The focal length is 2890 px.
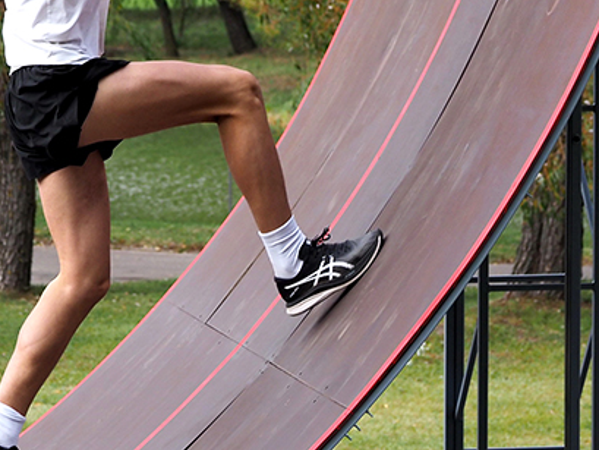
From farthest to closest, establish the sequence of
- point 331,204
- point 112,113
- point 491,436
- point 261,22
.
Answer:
point 261,22
point 491,436
point 331,204
point 112,113

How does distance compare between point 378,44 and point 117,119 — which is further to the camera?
point 378,44

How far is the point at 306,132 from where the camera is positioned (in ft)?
40.4

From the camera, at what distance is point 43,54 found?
27.7 ft

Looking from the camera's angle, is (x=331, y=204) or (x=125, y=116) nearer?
(x=125, y=116)

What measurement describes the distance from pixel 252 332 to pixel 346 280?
4.30 ft

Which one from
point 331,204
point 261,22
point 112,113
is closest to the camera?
point 112,113

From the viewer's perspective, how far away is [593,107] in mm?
10449

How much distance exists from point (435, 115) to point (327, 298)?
3.17ft

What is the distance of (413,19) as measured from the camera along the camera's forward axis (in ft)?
37.1

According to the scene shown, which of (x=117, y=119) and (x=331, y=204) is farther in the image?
(x=331, y=204)

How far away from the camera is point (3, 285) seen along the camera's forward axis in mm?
31387

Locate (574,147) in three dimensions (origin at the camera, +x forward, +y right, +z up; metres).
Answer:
(10.12, 0.96, 0.27)

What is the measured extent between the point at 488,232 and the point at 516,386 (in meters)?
16.7

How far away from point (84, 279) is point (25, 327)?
0.40m

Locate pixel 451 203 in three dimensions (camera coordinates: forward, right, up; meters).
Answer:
(8.68, 0.46, 0.07)

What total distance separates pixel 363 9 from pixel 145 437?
9.69 feet

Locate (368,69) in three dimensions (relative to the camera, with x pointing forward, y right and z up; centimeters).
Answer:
(1178, 28, 63)

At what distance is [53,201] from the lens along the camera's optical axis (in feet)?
28.3

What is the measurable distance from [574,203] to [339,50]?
10.0ft

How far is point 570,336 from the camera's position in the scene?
9681 mm

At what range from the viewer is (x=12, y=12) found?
854 cm

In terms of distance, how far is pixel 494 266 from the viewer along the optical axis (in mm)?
37997
